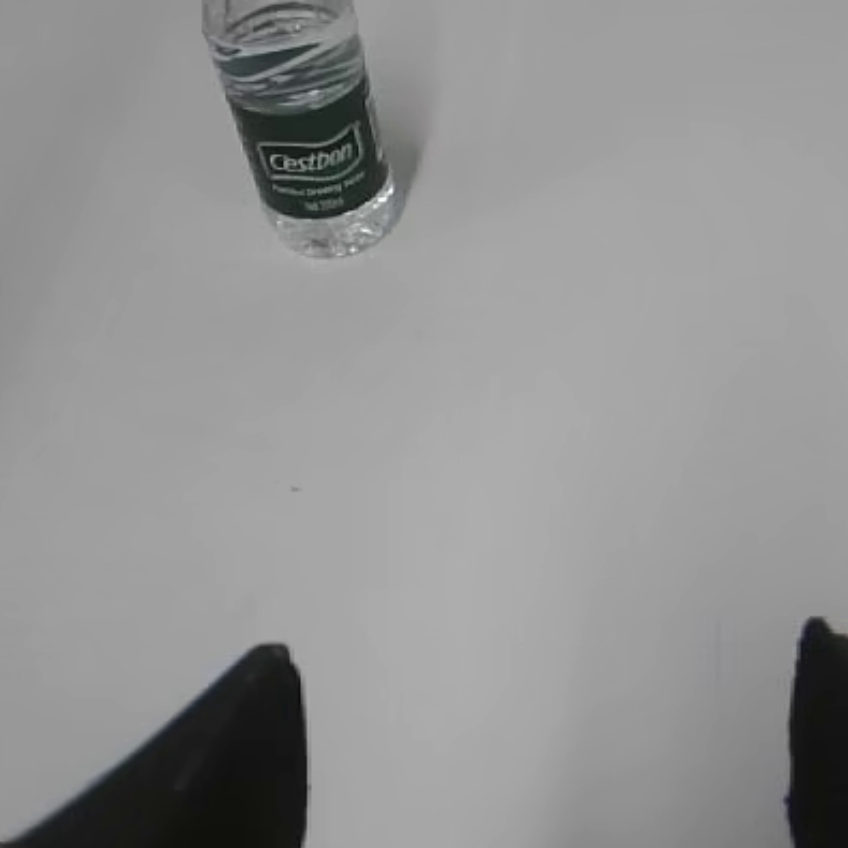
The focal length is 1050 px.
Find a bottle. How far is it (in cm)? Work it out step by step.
Pixel: (290, 63)
Edges: (241, 136), (371, 105)
Size in the image = √((371 − 241)² + (136 − 105)²) = 134 px
Actual size ≈ 5.5 cm
Distance = focal length × actual size ÷ size in the image = 1050 × 5.5 ÷ 134 = 43.1 cm
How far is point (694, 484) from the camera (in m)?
0.406
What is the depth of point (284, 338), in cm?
46.0
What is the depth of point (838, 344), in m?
0.445
